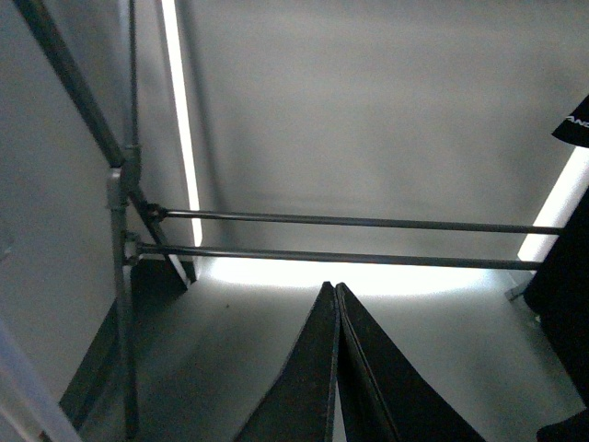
### Please tell me whether pixel column 124, row 54 or pixel column 355, row 321 is farther from the camera. Reply in plain English.
Measured from the camera, the farther of pixel column 124, row 54 and pixel column 355, row 321 is pixel column 124, row 54.

### Please tell me whether pixel column 169, row 28 or pixel column 123, row 38 is farther from the camera. Reply in plain English.
Measured from the camera, the farther of pixel column 169, row 28 and pixel column 123, row 38 is pixel column 169, row 28.

### Please tell me whether pixel column 405, row 397 or pixel column 112, row 143 is farther from the camera. Reply in plain English.
Measured from the camera, the farther of pixel column 405, row 397 and pixel column 112, row 143 is pixel column 112, row 143.

### Depth of pixel column 123, row 312 from the viewer? Reply in plain English.
From where the picture was taken, pixel column 123, row 312 is about 93.2 cm away.

### How far are pixel column 112, row 143 and pixel column 355, row 321 from each other? Reply in plain English.
From pixel column 112, row 143 to pixel column 355, row 321 it is 82.8 cm.

